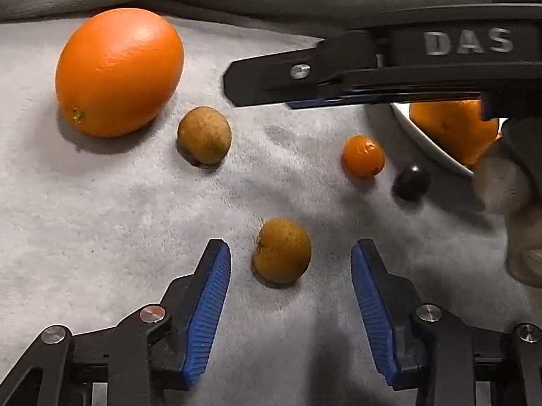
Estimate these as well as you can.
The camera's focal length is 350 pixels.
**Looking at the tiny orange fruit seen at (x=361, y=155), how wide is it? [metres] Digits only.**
0.028

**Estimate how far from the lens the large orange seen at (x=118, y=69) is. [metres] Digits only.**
0.136

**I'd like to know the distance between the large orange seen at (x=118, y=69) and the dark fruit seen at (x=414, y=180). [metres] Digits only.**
0.177

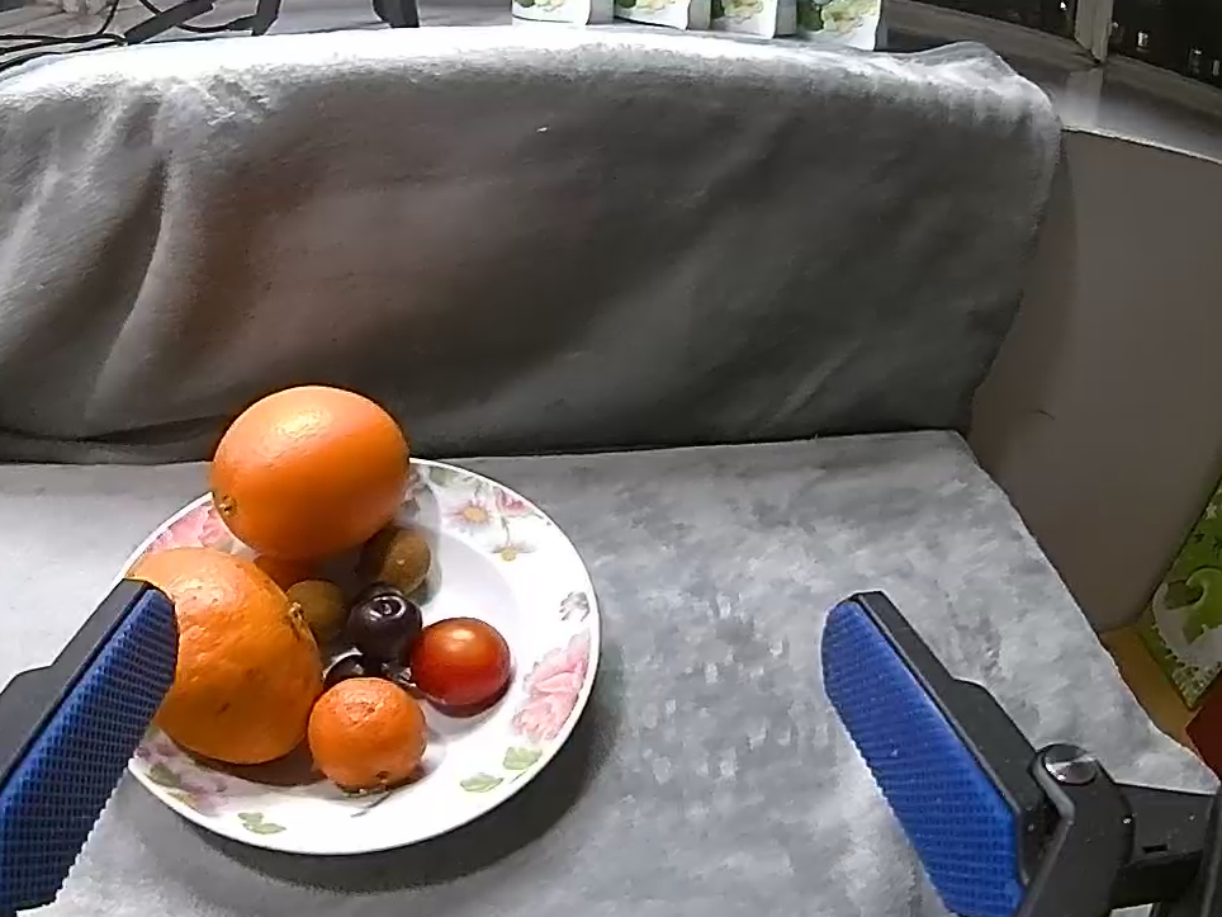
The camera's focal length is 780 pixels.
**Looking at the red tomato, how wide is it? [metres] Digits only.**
0.033

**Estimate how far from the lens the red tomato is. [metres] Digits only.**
0.244

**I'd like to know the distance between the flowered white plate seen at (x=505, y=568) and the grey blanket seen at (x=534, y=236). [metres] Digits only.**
0.138

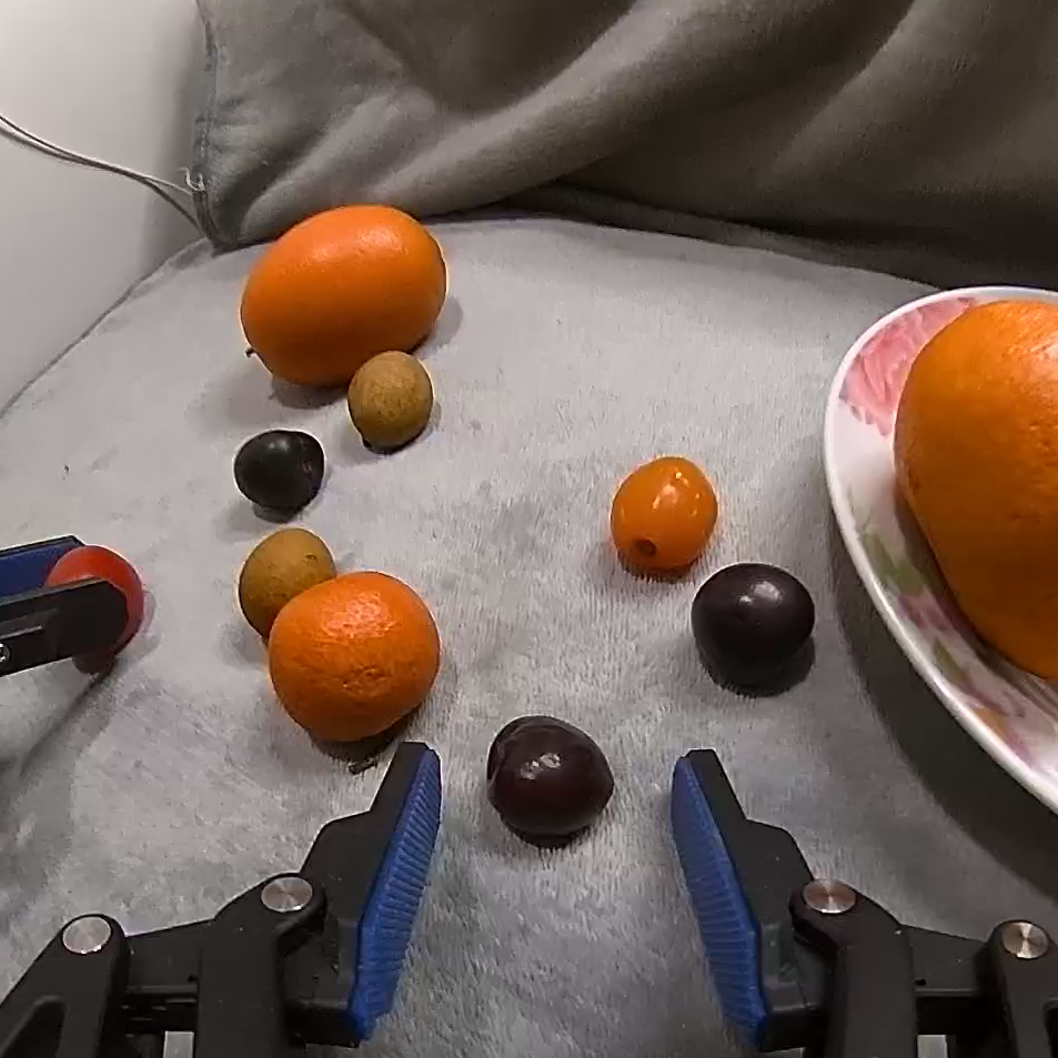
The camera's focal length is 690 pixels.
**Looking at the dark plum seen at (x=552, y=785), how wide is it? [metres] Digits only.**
0.023

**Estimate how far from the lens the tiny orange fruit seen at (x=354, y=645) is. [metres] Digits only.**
0.126

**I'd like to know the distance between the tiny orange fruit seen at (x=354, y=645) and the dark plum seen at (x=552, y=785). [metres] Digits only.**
0.045

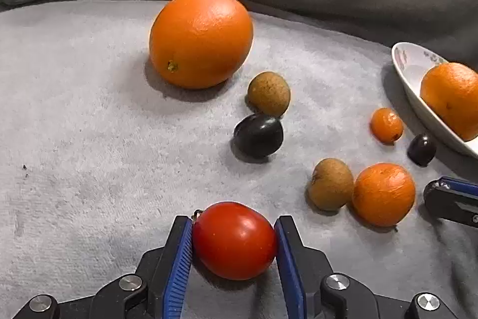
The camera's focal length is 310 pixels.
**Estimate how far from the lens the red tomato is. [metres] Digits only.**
0.107

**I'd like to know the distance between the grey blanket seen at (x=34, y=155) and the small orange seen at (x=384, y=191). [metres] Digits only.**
0.184

